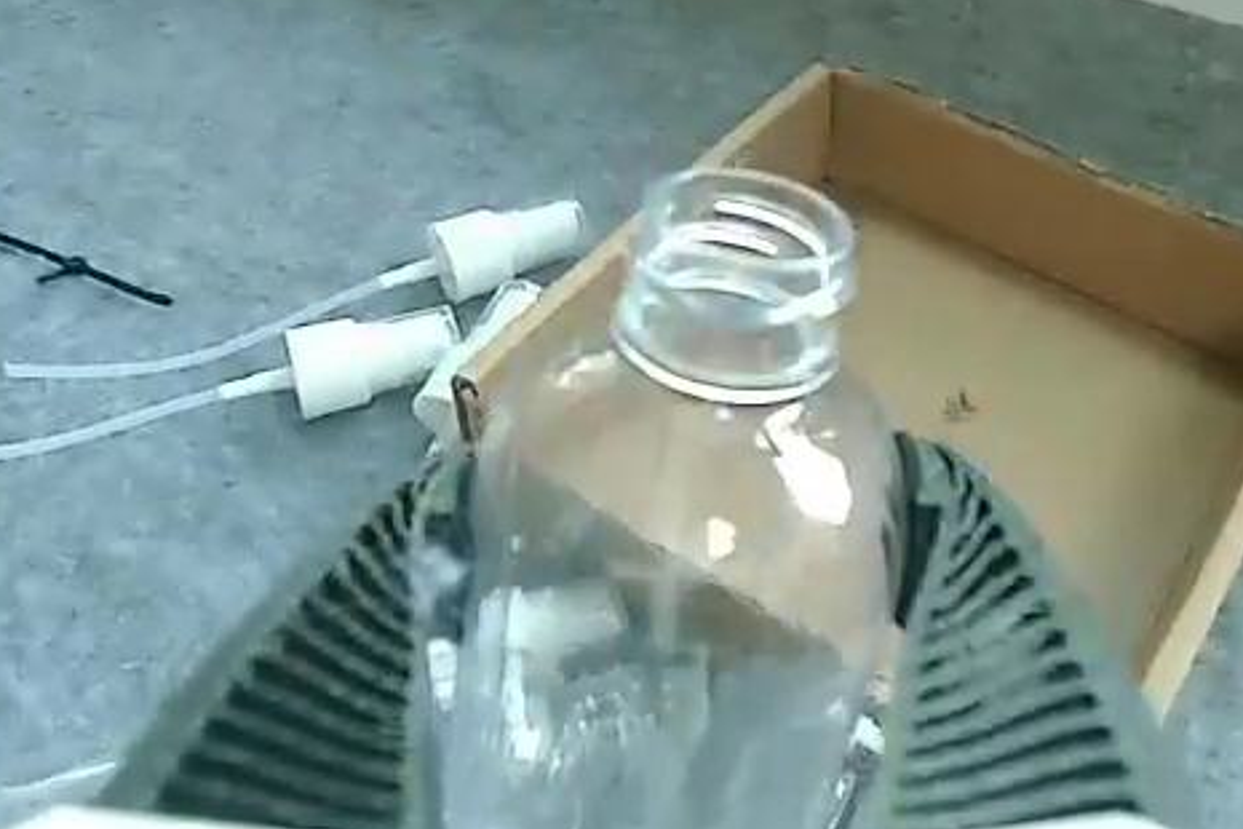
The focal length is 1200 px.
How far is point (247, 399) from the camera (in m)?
0.307
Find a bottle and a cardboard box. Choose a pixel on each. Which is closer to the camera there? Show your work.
Bottle: pixel (682, 485), depth ≈ 10.7 cm
Cardboard box: pixel (1116, 348), depth ≈ 32.5 cm
Comparison: 10.7 < 32.5
Closer to the camera: bottle
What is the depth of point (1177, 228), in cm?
31.0
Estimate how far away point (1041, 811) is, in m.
0.079
